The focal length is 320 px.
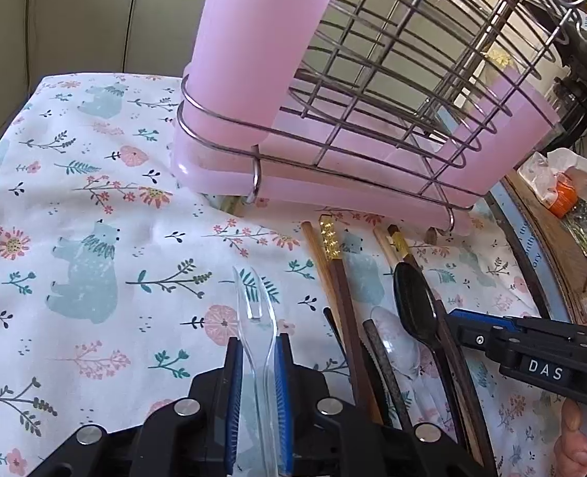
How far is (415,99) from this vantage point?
111.6cm

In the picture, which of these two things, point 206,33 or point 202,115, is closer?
point 206,33

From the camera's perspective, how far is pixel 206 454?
60mm

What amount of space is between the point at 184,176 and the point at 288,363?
12.1cm

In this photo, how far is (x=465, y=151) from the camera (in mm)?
228

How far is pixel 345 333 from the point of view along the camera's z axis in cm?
16.6

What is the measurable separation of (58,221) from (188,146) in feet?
0.290

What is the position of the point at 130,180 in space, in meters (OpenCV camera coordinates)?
(-0.100, -0.038, 0.178)

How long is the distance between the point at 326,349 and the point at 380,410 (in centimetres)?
4.6

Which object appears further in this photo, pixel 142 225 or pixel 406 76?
pixel 406 76

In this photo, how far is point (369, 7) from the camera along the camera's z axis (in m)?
0.813

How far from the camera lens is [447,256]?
0.272 m

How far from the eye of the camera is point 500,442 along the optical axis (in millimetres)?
166

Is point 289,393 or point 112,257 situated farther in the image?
point 112,257

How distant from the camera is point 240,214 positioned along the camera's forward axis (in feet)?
0.669

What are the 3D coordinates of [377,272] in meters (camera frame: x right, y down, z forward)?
(0.059, 0.023, 0.218)

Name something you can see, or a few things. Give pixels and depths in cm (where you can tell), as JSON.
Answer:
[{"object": "wire rack", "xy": [403, 76]}, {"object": "black spoon", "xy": [416, 305], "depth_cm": 18.3}, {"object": "floral cloth", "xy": [75, 232], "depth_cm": 14.8}, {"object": "clear plastic fork", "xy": [252, 295]}, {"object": "pink cup", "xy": [263, 24], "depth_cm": 12.1}]

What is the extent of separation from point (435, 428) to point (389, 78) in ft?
3.939
